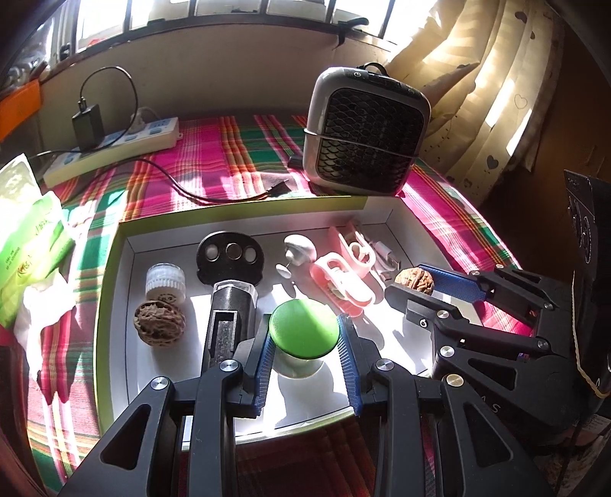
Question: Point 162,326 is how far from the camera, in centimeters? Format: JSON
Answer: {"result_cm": 10.8}

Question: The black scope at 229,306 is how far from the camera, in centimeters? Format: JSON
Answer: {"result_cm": 12.6}

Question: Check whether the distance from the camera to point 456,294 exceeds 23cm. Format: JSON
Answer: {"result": false}

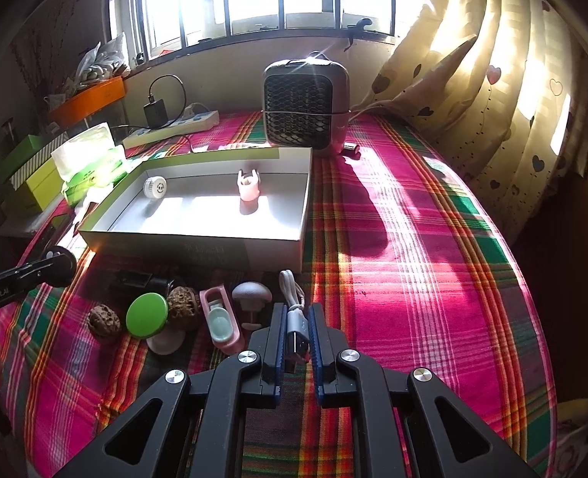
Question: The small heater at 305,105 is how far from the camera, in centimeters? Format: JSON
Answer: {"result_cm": 25.7}

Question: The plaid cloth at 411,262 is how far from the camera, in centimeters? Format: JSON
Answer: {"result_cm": 17.9}

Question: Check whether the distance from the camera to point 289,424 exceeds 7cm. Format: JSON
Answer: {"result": true}

